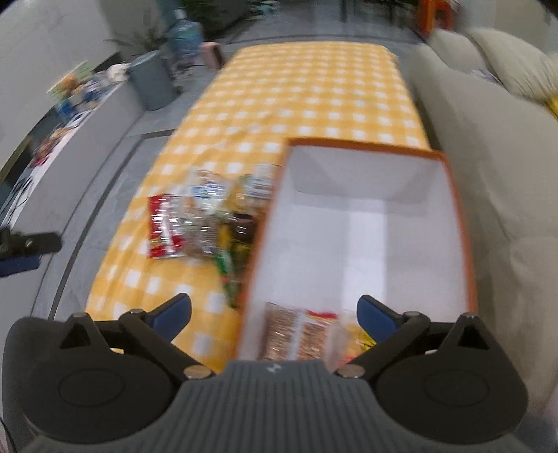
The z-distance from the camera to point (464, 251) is 21.6 cm.
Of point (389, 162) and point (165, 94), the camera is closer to point (389, 162).
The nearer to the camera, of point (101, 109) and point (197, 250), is point (197, 250).
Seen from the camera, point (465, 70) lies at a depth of 64.5 cm.
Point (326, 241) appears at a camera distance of 36.8 cm.
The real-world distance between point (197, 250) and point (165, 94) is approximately 166.3 cm.
